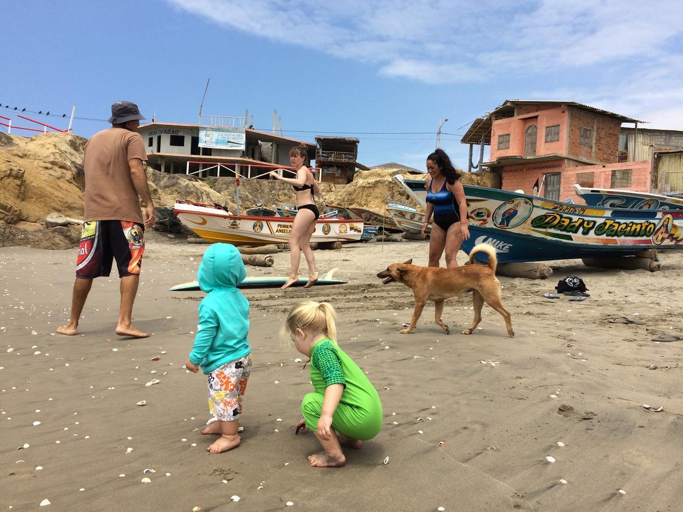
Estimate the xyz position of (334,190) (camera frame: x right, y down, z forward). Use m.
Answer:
(-0.53, -5.30, 40.03)

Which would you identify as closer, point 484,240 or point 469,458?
point 469,458

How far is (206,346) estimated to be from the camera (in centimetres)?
262

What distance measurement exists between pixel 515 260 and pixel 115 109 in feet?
28.1

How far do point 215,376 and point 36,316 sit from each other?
4279mm

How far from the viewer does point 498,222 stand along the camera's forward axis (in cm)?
1037

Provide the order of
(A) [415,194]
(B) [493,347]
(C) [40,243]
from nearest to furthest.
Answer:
(B) [493,347] → (A) [415,194] → (C) [40,243]

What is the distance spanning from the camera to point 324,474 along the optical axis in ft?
7.68

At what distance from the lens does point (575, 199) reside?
2836 centimetres

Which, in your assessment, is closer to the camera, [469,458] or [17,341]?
[469,458]

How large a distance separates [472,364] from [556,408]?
97 cm

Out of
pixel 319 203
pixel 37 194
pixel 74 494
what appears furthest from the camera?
pixel 319 203

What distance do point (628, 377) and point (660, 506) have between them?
187 centimetres

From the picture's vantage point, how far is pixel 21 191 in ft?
60.2

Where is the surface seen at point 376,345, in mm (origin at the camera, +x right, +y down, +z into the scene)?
(329, 843, 4668)

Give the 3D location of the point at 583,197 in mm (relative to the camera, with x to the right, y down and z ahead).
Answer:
(6646, -1601, 13625)

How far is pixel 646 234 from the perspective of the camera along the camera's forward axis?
11.3 meters

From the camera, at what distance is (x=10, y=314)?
5859 millimetres

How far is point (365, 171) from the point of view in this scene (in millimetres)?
38625

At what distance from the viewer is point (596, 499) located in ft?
6.89

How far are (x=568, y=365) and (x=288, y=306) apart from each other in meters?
3.72

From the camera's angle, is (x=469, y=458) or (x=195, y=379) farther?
(x=195, y=379)

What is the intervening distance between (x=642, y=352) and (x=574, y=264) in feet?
29.8
